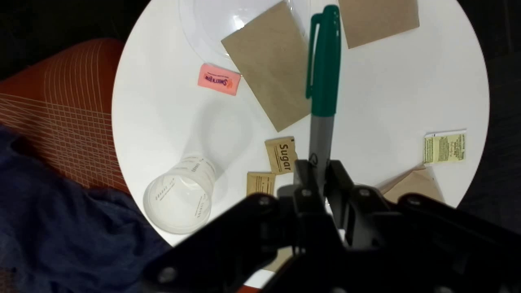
[request] How far should the jaws open to grab the yellow packet near 445,147? If something is missing from the image, reply N/A.
[reply] about 0.07 m
[request] Locate a green pen and estimate the distance from the camera (meters). If something is missing from the image, reply N/A.
[reply] 327,60, 0.14 m
